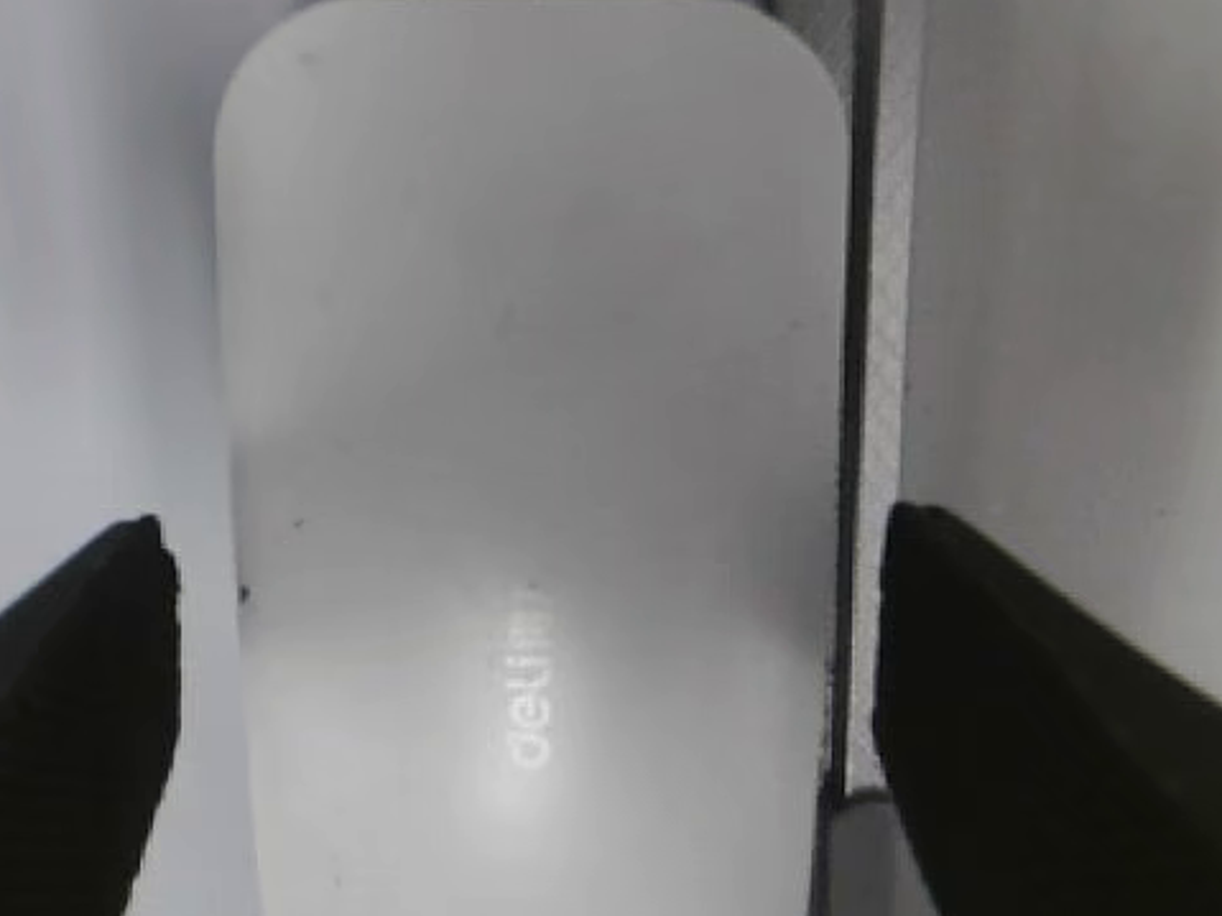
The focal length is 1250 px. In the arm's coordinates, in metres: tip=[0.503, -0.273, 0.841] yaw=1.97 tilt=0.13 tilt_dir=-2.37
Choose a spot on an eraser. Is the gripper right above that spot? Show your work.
Eraser: at (531, 455)
Spot straight below the gripper: (525, 534)
Gap right in the picture ≈ 0.000 m
Gap up in the picture ≈ 0.009 m
Picture right, in the arm's axes = (cos(yaw), sin(yaw)) = (cos(1.97), sin(1.97)) = (-0.389, 0.921)
Picture up, in the arm's axes = (-sin(yaw), cos(yaw)) = (-0.921, -0.389)
Move = gap right × picture right + gap up × picture up = 0.000 × (-0.389, 0.921) + 0.009 × (-0.921, -0.389) = (-0.008, -0.004) m
Goal = tip + move = (0.503, -0.273) + (-0.008, -0.004) = (0.495, -0.277) m
Length of the move = √((-0.008)² + (-0.004)²) = 0.009 m
Lined up (within 0.02 m)? 0.009 < 0.02, so yes
